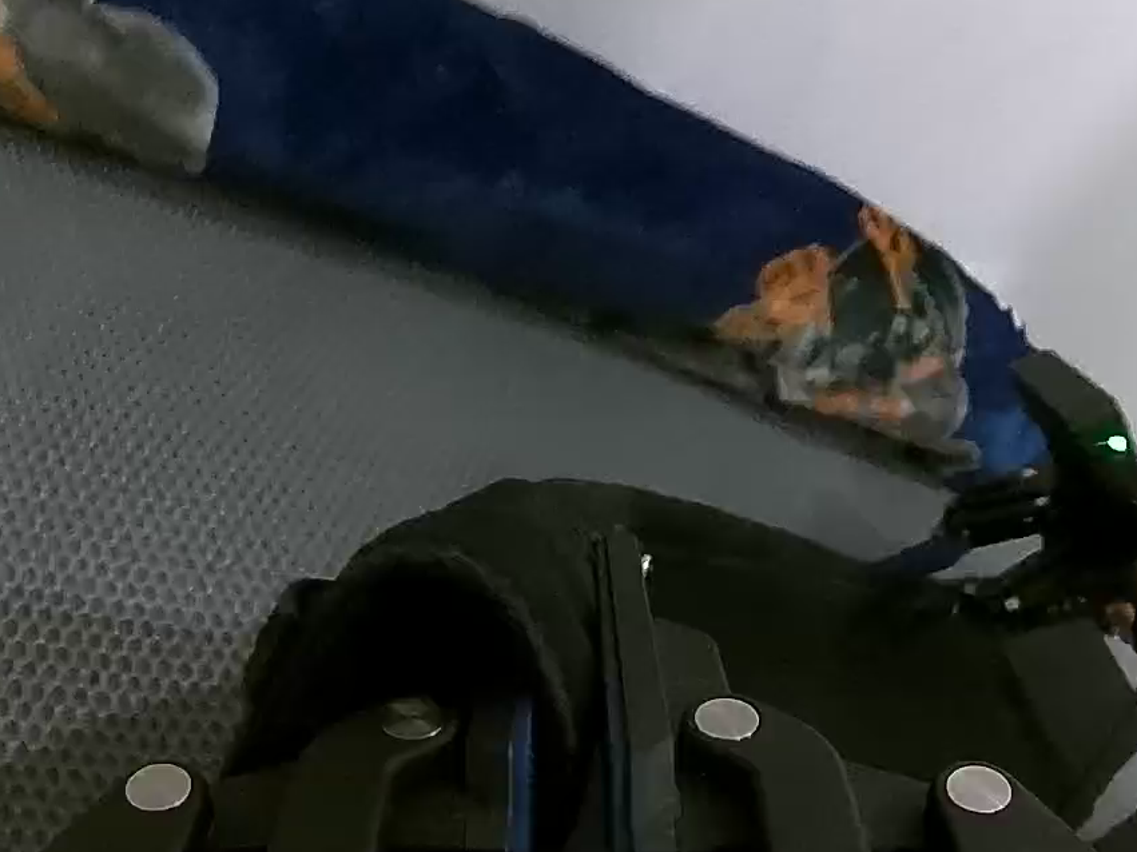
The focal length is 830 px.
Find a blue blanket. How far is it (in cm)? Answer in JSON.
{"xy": [453, 107], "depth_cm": 30.8}
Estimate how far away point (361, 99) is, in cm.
29.2
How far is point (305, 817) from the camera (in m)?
0.063
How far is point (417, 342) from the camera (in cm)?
33.4
